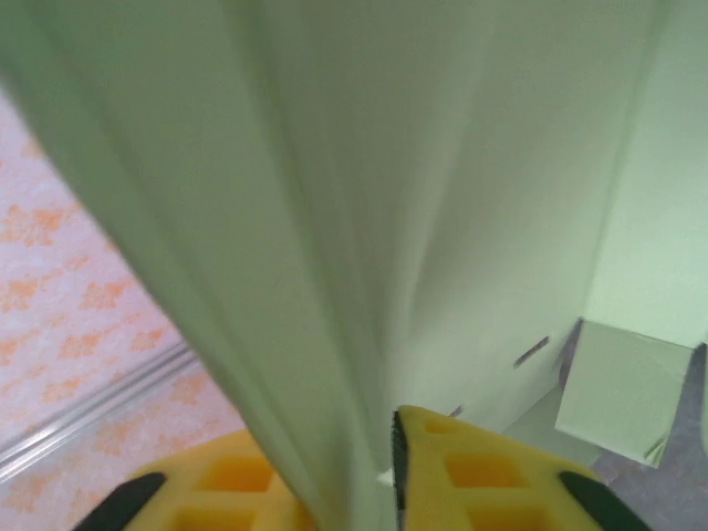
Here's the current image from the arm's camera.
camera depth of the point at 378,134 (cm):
11
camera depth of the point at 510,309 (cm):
17
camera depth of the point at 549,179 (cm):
14
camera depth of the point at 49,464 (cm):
62
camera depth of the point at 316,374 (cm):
8
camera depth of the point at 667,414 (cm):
16
